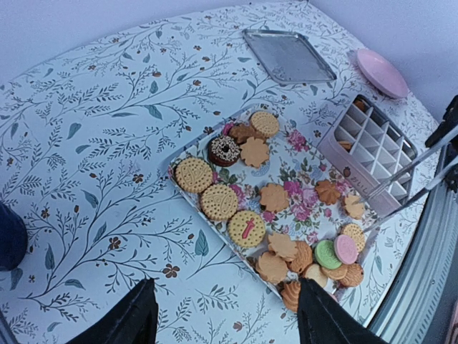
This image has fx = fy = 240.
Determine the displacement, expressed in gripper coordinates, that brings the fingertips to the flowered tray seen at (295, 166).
10.4cm right, then 6.8cm down, then 27.2cm forward
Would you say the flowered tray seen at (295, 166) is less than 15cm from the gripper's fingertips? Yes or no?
No
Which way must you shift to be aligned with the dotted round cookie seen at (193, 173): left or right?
left
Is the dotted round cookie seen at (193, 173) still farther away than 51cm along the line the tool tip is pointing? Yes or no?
No
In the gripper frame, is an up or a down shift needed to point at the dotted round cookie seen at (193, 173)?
Down
